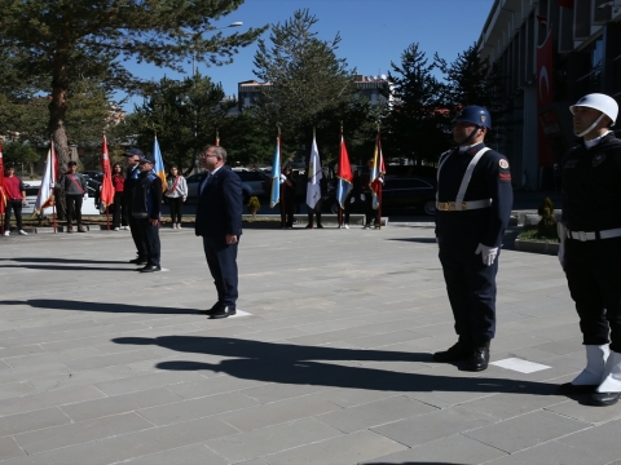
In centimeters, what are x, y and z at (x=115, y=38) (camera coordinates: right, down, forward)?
(-557, -557, 2081)

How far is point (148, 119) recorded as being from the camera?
1528 inches

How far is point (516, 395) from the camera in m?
4.80

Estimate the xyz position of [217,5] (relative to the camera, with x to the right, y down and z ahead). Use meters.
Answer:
(-2.60, -6.38, 20.41)

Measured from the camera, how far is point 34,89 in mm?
31853

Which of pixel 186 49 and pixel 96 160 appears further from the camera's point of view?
pixel 96 160

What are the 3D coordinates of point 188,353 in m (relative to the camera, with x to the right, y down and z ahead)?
(-1.03, 1.02, 6.13)

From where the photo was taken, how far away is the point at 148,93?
73.8 ft

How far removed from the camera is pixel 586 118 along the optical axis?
15.0 ft

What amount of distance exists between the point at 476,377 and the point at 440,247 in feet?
3.25

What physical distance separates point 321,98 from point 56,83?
2885cm

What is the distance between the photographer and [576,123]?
15.1 ft

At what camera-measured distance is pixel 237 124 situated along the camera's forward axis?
40843 mm

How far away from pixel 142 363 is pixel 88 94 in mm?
37881

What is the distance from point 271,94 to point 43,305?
42645mm

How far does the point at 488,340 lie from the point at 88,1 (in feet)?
54.5

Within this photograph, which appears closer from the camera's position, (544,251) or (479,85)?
(544,251)

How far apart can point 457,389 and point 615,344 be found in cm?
106

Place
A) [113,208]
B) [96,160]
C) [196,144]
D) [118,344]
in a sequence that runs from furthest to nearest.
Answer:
[96,160]
[196,144]
[113,208]
[118,344]

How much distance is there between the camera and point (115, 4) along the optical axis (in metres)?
19.3

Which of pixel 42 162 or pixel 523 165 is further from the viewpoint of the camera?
pixel 42 162

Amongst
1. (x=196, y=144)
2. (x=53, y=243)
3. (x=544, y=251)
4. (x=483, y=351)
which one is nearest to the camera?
(x=483, y=351)

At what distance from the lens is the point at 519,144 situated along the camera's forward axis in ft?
159
